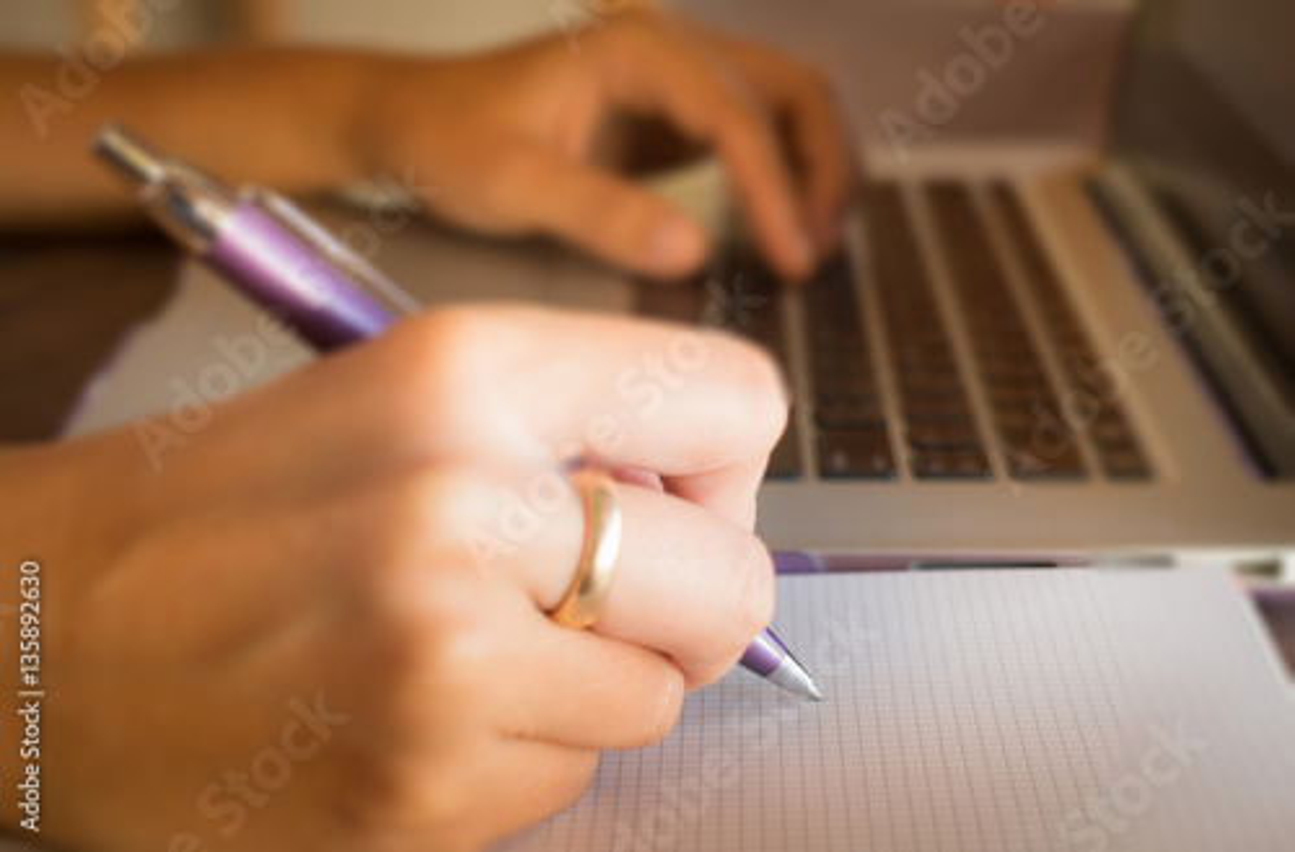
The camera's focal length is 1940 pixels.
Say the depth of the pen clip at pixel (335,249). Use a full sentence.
The camera is separated from the pen clip at pixel (335,249) by 31.6 cm.
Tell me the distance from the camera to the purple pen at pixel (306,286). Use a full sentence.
The range from the camera to the purple pen at pixel (306,286) is 30.3 cm.
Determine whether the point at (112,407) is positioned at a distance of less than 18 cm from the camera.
No
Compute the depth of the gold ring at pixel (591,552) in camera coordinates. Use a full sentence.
From where the picture was taken, the gold ring at pixel (591,552) is about 25.7 cm away.
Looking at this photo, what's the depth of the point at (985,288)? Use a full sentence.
The estimated depth of the point at (985,288) from the camera is 46.5 cm.
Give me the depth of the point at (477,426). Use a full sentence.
From the lens, the point at (477,426) is about 25.2 cm away.
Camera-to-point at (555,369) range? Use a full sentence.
The point at (555,369) appears at a camera distance of 26.0 cm.
